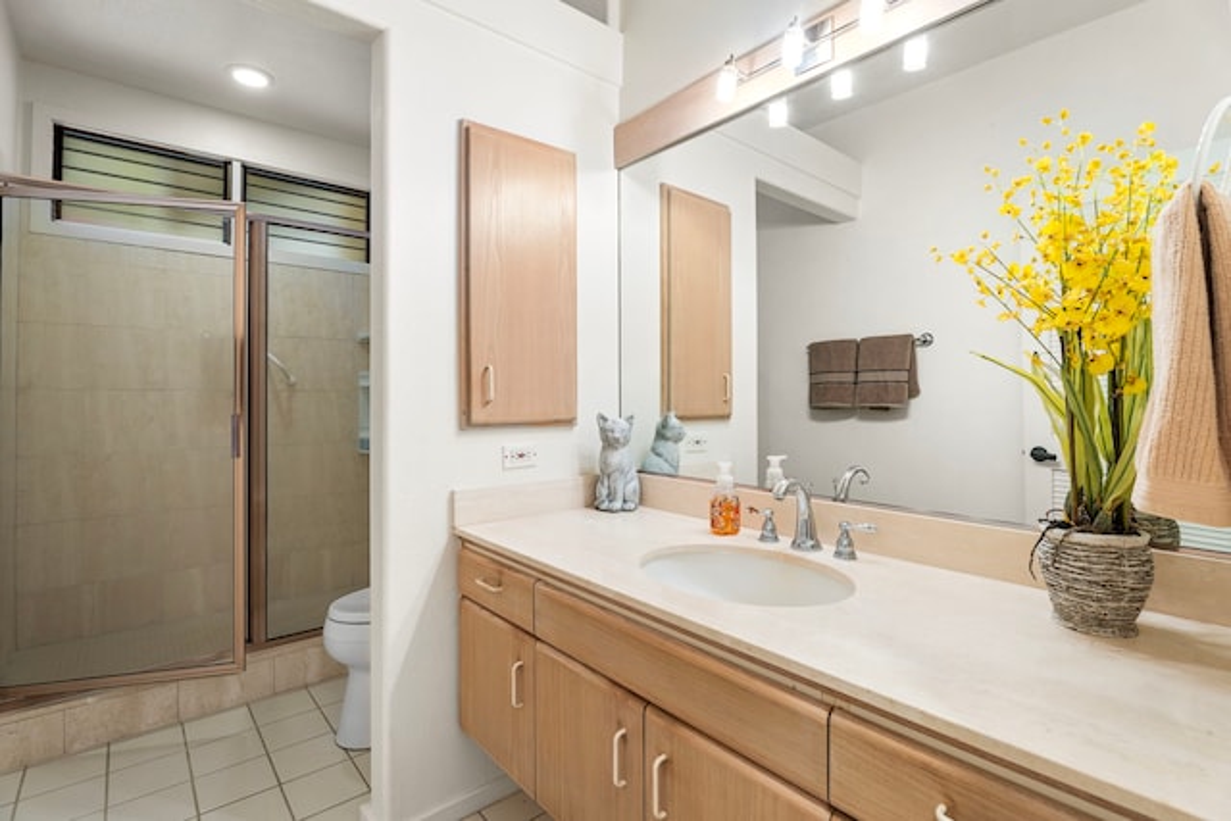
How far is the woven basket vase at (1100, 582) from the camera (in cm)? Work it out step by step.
Edge pixels: (1032, 563), (1154, 563)
True span ≈ 17.8 cm
Span in pixels = 1154 - 1032 = 122 px
Focal length ≈ 590 px
Distance from the camera = focal length · true span / span in pixels = 590 · 17.8 / 122 = 86.1 cm
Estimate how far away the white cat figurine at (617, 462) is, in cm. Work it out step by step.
Edge pixels: (620, 416), (616, 512)
True span ≈ 30.5 cm
Span in pixels = √((620 - 616)² + (512 - 416)²) = 96 px
Distance from the camera = focal length · true span / span in pixels = 590 · 30.5 / 96 = 187.4 cm
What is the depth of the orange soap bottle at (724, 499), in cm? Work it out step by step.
Edge pixels: (724, 461), (724, 536)
True span ≈ 20.2 cm
Span in pixels = 536 - 461 = 75 px
Distance from the camera = focal length · true span / span in pixels = 590 · 20.2 / 75 = 158.9 cm
